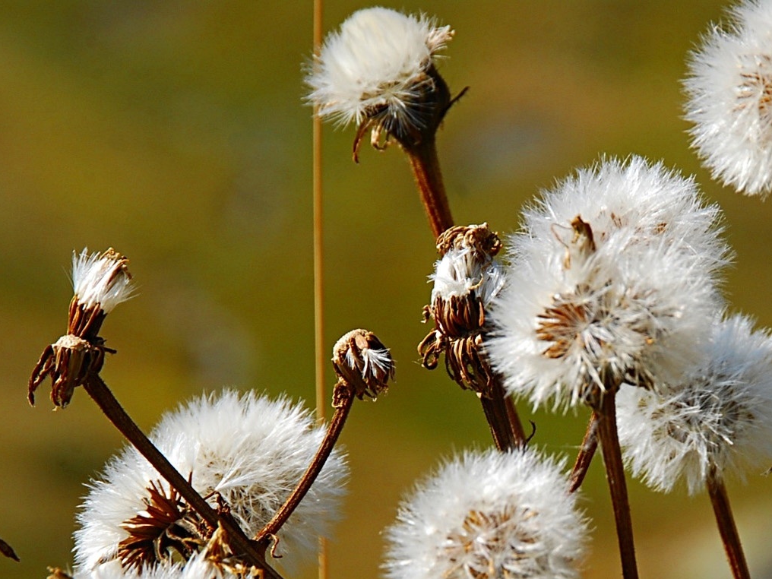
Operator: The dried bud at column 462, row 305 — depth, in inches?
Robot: 8.6
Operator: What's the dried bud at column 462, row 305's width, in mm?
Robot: 8
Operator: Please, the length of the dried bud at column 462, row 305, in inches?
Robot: 0.8
